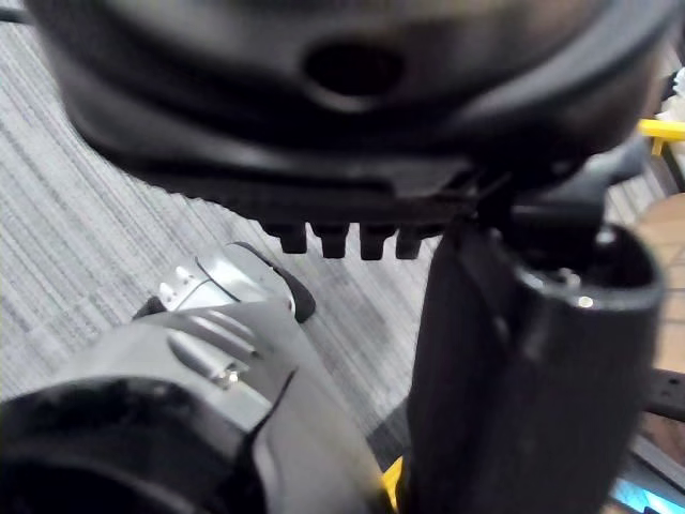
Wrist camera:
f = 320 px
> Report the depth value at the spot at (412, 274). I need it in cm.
78.3
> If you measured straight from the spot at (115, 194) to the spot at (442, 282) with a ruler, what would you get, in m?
0.663
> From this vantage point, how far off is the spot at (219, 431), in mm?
66
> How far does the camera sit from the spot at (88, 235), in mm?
538
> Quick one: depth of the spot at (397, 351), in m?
0.781
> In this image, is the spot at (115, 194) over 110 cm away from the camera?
no
